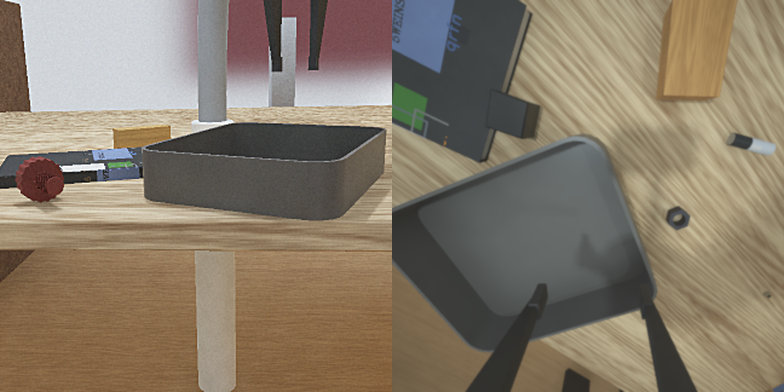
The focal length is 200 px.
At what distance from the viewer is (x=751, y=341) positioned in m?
0.316

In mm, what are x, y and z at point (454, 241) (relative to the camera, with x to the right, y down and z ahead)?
(-178, 61, 298)

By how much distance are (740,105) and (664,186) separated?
12.1cm

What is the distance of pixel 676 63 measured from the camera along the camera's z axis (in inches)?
6.68

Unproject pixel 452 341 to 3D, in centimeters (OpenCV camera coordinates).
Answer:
(-79.6, 86.6, 131.3)

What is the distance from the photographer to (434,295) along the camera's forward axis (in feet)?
0.896

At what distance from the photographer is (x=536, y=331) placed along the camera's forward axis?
285 millimetres

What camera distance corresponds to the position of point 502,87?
0.697ft

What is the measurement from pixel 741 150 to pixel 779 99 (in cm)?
6.4

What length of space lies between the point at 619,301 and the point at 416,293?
1.387 metres

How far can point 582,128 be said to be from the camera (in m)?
0.230

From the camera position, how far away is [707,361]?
1.120 feet

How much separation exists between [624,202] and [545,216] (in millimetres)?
119

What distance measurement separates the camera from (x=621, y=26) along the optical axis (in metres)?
0.193

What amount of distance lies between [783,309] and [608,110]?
41.2cm

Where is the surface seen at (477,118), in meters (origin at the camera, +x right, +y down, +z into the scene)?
(-0.113, -0.082, 0.225)

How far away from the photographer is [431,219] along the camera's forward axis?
0.289 m
